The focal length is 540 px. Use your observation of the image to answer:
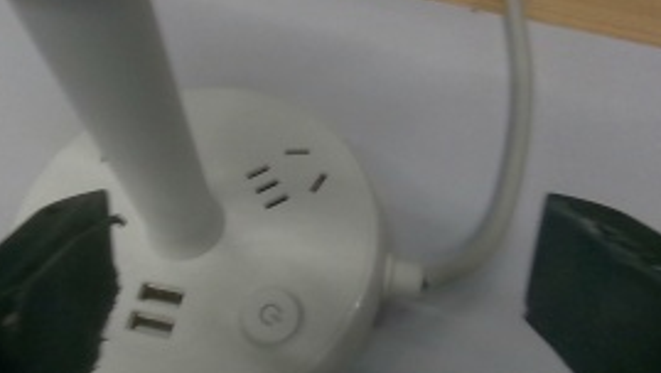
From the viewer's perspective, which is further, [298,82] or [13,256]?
[298,82]

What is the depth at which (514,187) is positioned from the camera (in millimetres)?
194

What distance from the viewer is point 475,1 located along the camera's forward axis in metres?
0.283

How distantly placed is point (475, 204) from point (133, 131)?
129 millimetres

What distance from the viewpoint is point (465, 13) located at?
251 mm

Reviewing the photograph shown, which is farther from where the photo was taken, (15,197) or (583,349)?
(15,197)

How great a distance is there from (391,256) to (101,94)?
97 millimetres

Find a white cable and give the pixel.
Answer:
(517, 131)

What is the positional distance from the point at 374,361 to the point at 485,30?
6.11 inches

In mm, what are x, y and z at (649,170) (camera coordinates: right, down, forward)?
(113, -6, 205)

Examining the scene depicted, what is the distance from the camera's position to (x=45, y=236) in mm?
74

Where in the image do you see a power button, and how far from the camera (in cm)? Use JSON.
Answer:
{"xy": [271, 315], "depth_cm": 14.2}

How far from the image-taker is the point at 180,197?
5.22 inches

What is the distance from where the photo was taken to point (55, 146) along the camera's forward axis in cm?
21.2

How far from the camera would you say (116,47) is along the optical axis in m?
0.091

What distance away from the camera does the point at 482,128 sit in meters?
0.215

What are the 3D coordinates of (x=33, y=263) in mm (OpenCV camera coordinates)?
(-40, 10, 67)

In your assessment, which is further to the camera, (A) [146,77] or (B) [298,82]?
(B) [298,82]

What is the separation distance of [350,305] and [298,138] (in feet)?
0.193
